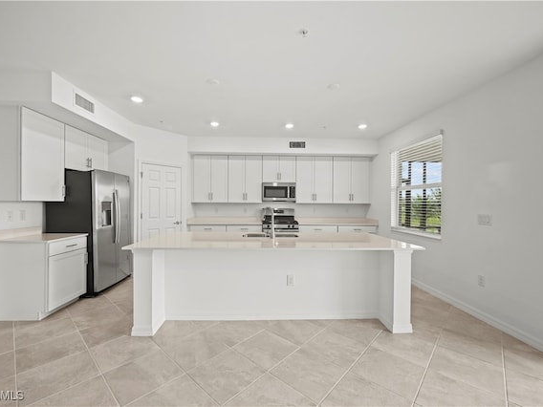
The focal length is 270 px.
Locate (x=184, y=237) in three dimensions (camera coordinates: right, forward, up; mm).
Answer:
(-937, 2840, -367)

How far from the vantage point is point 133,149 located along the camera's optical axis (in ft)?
14.0

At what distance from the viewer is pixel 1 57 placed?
2302 mm

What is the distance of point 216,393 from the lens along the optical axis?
1.68 m

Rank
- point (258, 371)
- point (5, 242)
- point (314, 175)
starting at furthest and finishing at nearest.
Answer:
point (314, 175)
point (5, 242)
point (258, 371)

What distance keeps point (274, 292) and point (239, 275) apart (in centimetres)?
41

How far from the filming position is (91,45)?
2.11 metres

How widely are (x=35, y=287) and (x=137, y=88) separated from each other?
2.37 meters

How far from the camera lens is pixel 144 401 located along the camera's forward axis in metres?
1.59

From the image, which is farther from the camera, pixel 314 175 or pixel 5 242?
pixel 314 175

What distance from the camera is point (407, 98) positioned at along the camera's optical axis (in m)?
3.27

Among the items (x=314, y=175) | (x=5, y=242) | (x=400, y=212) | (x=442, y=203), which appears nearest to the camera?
(x=5, y=242)

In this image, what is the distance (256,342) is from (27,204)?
10.3ft

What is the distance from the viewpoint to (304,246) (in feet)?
7.98

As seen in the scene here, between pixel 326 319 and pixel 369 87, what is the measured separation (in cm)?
254

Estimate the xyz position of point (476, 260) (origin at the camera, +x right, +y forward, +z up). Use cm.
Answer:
(224, 297, -62)

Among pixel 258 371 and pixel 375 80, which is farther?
pixel 375 80

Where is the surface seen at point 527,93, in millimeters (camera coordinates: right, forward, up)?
(2284, 2444, 988)

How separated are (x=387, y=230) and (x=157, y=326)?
13.3ft

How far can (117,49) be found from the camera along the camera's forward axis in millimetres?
2160

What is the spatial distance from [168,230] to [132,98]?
7.85 ft

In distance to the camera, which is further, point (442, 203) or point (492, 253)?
point (442, 203)

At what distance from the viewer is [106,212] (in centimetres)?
357
